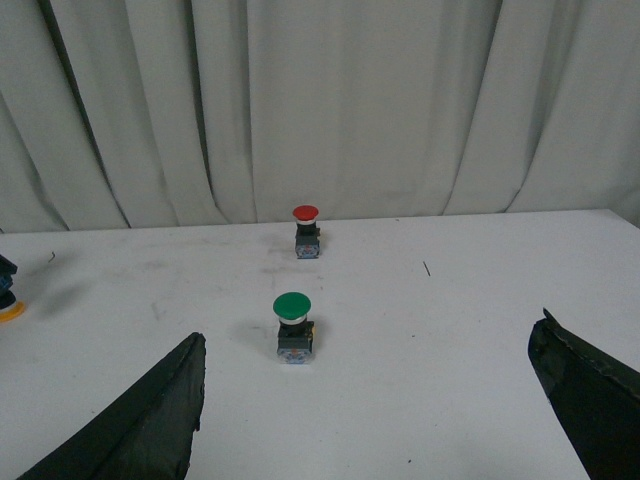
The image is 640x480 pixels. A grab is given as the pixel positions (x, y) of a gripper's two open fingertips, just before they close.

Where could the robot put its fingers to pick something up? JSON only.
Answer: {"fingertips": [[287, 230], [325, 228]]}

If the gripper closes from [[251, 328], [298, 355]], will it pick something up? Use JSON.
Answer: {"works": false, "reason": "slips"}

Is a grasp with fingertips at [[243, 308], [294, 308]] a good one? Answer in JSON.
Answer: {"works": false, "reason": "finger_hits_object"}

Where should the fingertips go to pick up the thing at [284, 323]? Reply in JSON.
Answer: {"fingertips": [[267, 326], [321, 326]]}

